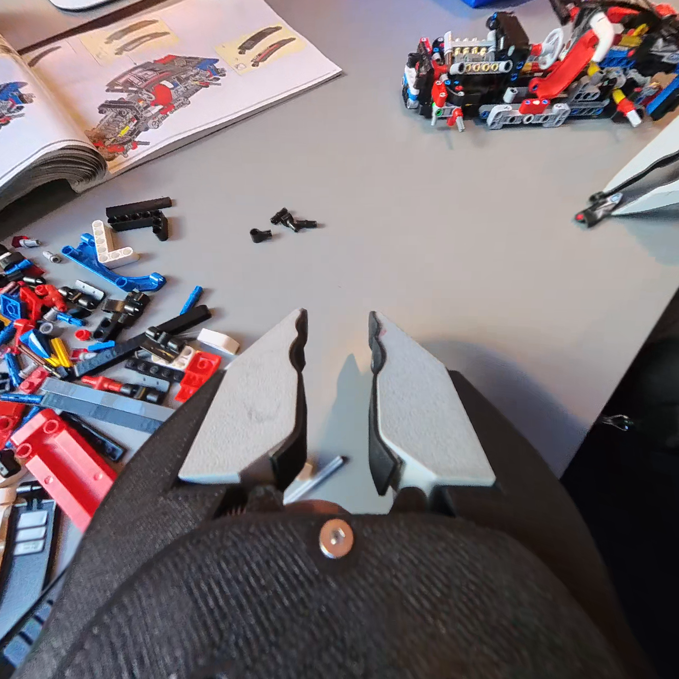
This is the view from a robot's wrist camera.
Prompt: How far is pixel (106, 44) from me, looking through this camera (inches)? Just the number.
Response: 11.3

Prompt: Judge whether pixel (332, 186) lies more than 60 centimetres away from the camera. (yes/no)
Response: no

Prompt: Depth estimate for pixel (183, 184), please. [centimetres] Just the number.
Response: 23.7

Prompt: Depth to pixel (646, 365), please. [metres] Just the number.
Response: 0.210

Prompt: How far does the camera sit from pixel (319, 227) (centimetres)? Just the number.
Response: 22.7

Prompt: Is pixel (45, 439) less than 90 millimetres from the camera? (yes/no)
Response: no

